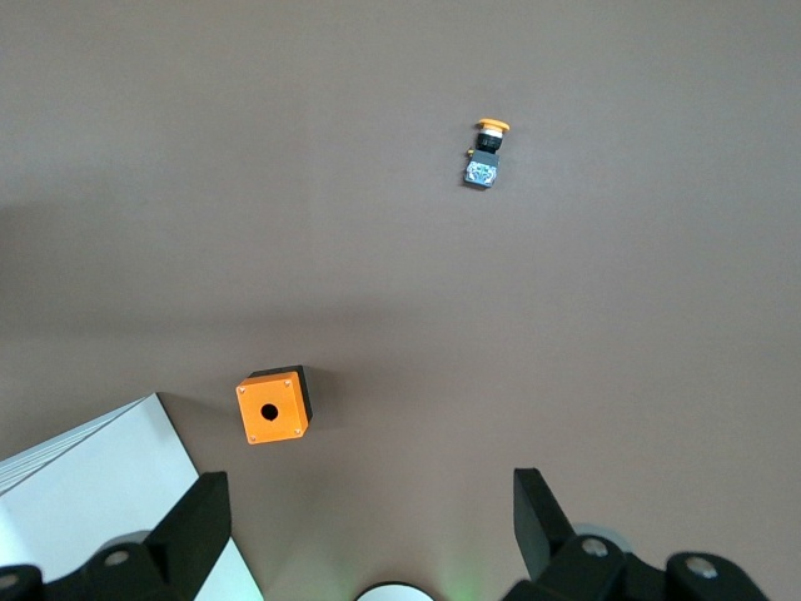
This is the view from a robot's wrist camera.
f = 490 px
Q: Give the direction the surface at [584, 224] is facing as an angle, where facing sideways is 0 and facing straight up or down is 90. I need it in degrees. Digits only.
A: 90
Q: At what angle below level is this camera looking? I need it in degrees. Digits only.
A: 81
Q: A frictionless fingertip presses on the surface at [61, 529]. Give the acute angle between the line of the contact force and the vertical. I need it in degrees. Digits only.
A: 86
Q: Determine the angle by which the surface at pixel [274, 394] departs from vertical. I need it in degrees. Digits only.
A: 89
